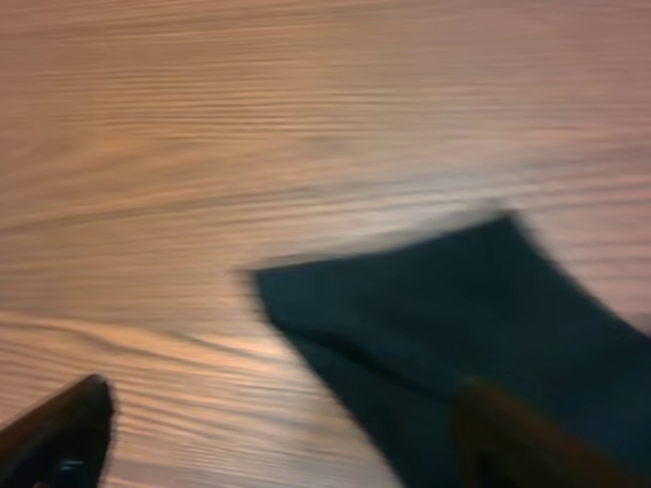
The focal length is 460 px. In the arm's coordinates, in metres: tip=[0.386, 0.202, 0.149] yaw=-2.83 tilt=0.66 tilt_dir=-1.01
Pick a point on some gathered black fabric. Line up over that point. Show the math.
Gathered black fabric: pixel (434, 312)
Spot straight below the gripper: (336, 357)
Gap right in the picture ≈ 0.052 m
Gap up in the picture ≈ 0.023 m
Picture right, in the arm's axes = (cos(yaw), sin(yaw)) = (cos(-2.83), sin(-2.83)) = (-0.952, -0.307)
Picture up, in the arm's axes = (-sin(yaw), cos(yaw)) = (0.307, -0.952)
Move = gap right × picture right + gap up × picture up = 0.052 × (-0.952, -0.307) + 0.023 × (0.307, -0.952) = (-0.042, -0.038) m
New position = tip + move = (0.386, 0.202) + (-0.042, -0.038) = (0.344, 0.164) m
Distance to move = √((-0.042)² + (-0.038)²) = 0.057 m
Lined up already (within 0.02 m)? 0.057 ≥ 0.02, so no
